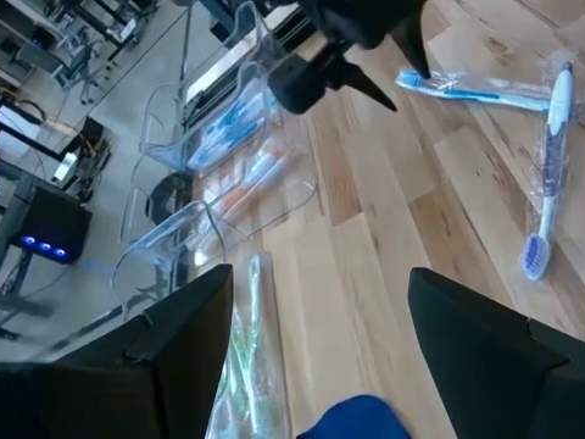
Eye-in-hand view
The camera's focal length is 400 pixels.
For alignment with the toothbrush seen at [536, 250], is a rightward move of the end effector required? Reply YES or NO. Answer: YES.
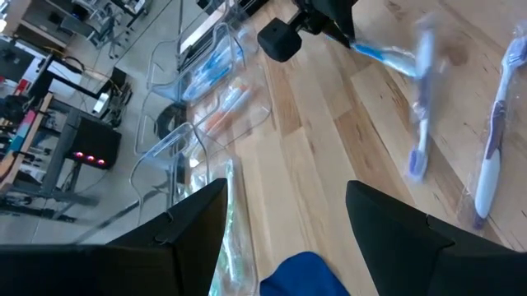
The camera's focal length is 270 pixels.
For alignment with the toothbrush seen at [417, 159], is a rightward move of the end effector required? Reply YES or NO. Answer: YES.
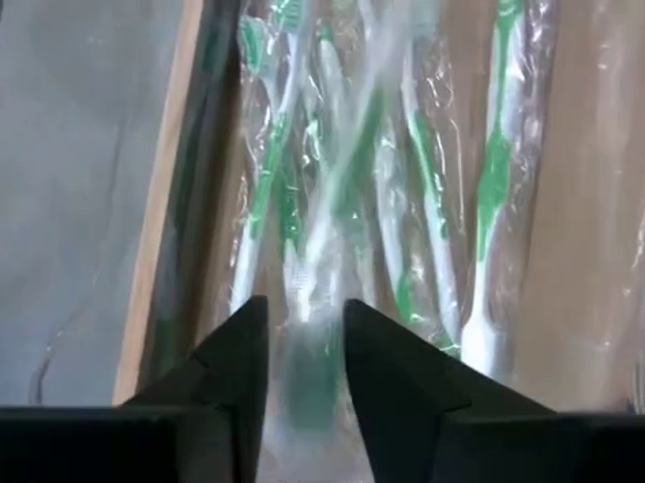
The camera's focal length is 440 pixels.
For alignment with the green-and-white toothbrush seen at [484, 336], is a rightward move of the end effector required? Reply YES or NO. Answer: YES.
